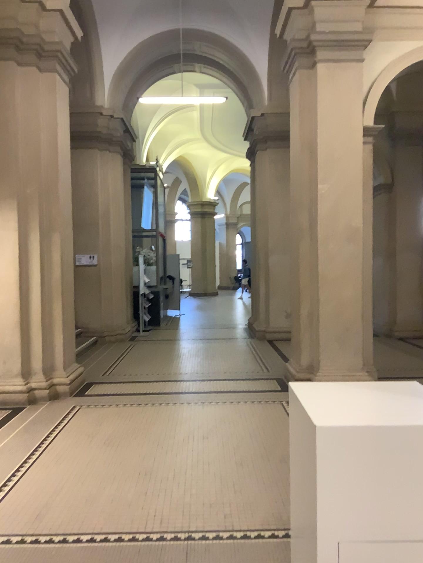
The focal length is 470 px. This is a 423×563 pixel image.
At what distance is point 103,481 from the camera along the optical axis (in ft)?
11.2

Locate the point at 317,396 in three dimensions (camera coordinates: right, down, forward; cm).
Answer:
(45, 51, 197)

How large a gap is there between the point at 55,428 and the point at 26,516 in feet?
5.23

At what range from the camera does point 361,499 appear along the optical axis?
5.36ft

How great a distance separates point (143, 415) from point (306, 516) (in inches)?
124

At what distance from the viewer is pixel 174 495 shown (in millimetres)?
3207

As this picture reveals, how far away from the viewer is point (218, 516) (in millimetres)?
2922

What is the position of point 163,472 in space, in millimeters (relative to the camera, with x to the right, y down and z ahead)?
(-360, 1497, 3541)

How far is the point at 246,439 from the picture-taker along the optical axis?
4.12m

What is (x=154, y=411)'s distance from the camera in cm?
498

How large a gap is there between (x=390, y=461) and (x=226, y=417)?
319cm

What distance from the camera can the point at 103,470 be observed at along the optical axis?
3586 mm

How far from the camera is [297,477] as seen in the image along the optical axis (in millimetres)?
2025

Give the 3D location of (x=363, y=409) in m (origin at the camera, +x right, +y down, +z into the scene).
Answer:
(0.60, 0.52, 1.83)

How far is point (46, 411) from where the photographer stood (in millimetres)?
4996
